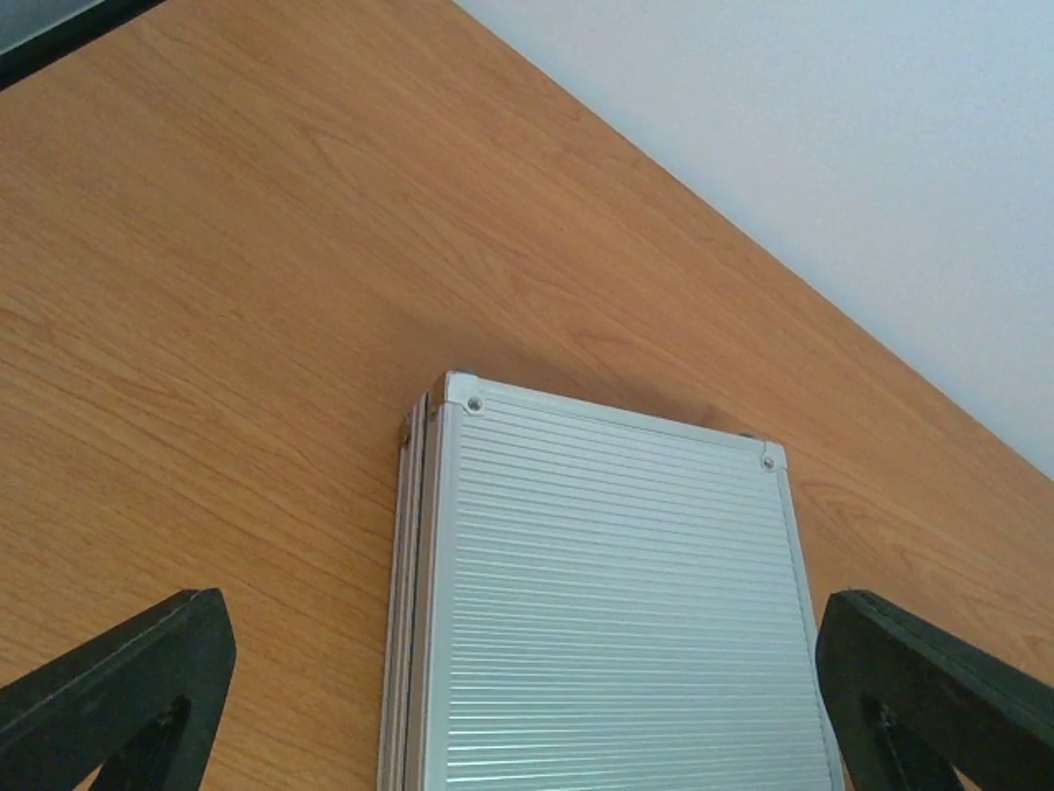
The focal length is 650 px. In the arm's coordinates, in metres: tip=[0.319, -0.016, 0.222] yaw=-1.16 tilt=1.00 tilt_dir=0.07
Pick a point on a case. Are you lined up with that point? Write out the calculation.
Case: pixel (610, 610)
Spot straight below the gripper: (287, 696)
Offset right in the image ≈ 0.116 m
Offset up in the image ≈ 0.034 m
Image right, in the arm's axes = (cos(yaw), sin(yaw)) = (cos(-1.16), sin(-1.16)) = (0.399, -0.917)
Image up, in the arm's axes = (-sin(yaw), cos(yaw)) = (0.917, 0.399)
Move = offset right · image right + offset up · image up = 0.116 · (0.399, -0.917) + 0.034 · (0.917, 0.399) = (0.077, -0.093) m
Target = tip + move = (0.319, -0.016) + (0.077, -0.093) = (0.396, -0.109) m
Length of the move = √(0.077² + (-0.093)²) = 0.121 m
Lined up (within 0.02 m)? 0.121 ≥ 0.02, so no
